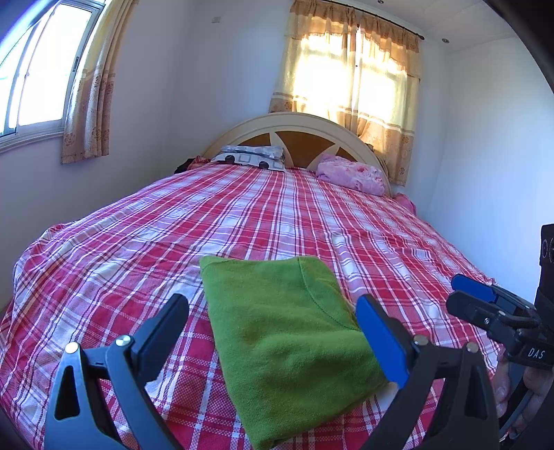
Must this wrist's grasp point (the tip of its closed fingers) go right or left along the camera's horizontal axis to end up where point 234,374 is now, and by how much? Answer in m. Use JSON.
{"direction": "left", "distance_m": 0.035}

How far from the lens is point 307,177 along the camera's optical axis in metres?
1.547

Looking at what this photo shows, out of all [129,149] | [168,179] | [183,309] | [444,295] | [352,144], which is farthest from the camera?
[352,144]

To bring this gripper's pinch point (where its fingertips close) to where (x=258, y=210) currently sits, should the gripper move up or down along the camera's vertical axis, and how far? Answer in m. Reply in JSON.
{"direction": "up", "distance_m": 0.119}

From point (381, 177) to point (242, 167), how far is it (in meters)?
1.131

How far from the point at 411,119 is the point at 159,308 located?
2.477 metres

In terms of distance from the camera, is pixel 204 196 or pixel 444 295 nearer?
pixel 444 295

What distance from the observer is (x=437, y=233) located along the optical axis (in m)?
0.926

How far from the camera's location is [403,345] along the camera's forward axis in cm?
6.2

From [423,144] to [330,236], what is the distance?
211.1 centimetres

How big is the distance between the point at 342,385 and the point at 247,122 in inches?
80.77

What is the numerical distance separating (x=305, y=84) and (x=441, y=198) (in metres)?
1.894

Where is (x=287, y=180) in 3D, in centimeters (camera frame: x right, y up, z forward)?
(10.9, 35.3, 130.6)

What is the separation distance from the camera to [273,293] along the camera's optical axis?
0.296 metres

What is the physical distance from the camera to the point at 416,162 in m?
1.799

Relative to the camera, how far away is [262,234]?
555 millimetres

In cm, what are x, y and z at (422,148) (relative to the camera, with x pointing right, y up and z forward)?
(167.3, 96.1, 172.7)

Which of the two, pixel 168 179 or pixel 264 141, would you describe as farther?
pixel 264 141

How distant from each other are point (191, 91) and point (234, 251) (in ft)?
6.891

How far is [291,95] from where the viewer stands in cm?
165.3

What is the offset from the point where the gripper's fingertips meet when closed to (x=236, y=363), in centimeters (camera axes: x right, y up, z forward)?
(-3.4, -9.3, 5.2)

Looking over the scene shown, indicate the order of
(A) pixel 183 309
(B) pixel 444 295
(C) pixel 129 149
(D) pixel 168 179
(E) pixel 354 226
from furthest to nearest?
(C) pixel 129 149 > (D) pixel 168 179 > (E) pixel 354 226 > (B) pixel 444 295 > (A) pixel 183 309

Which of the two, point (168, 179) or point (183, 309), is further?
point (168, 179)

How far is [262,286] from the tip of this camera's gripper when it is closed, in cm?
17.8

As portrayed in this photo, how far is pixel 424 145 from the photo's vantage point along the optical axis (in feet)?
5.594

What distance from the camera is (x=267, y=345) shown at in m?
0.202

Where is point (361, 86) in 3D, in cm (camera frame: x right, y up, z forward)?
(89.7, 146.9, 154.7)
